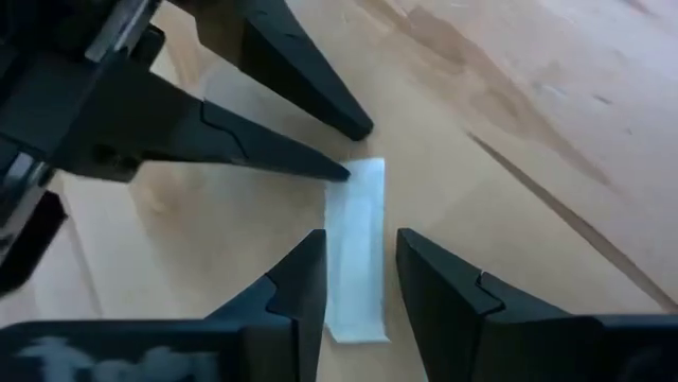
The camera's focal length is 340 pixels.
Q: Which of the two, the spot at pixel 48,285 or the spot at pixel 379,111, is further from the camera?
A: spot at pixel 48,285
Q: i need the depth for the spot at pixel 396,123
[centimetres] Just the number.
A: 11.8
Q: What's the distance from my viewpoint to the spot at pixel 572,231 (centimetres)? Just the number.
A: 9.0
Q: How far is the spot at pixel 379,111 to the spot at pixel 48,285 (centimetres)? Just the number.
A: 20.1
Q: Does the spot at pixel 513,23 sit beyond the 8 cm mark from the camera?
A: Yep
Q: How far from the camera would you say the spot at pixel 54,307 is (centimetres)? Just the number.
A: 18.1
